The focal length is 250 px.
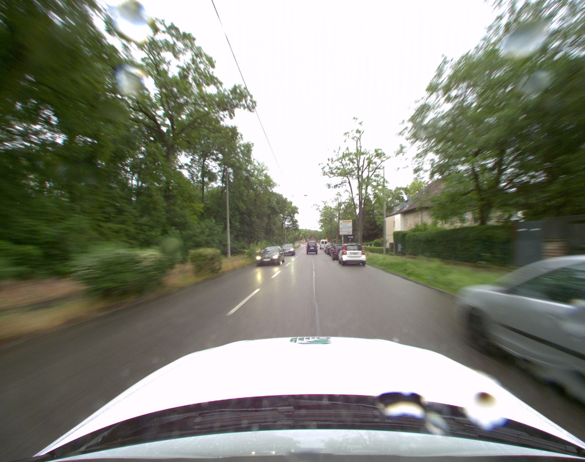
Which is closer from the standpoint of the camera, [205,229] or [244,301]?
[244,301]

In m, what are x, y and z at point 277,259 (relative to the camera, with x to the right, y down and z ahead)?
(-1.13, 2.19, 19.24)

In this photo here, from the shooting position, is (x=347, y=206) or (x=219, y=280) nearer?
(x=219, y=280)

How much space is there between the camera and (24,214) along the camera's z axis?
1259 cm

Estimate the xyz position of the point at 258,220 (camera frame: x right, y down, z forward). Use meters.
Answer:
(-6.21, -1.91, 47.50)

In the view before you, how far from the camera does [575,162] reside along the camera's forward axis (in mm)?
7613

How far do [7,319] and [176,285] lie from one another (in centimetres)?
505

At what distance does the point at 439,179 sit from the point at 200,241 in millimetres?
20828

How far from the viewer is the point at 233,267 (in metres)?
17.0

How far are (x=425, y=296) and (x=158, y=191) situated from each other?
72.0 ft

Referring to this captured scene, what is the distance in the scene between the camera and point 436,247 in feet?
54.1

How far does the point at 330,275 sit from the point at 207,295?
5.85m

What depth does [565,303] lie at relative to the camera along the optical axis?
2179 millimetres

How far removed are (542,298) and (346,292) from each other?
205 inches

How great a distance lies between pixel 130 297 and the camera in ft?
24.5

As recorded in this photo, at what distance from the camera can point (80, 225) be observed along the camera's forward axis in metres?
11.8

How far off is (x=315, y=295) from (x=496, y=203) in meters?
10.0

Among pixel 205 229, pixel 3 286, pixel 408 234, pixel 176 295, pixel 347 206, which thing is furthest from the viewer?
pixel 347 206

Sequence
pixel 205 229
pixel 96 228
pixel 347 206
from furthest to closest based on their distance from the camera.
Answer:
pixel 347 206 > pixel 205 229 > pixel 96 228

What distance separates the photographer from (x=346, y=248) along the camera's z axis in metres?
17.3

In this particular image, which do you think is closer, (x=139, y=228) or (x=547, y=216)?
(x=547, y=216)

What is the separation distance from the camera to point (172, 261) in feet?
29.8

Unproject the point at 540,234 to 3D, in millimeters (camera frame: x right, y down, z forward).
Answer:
(9302, 147, 8824)
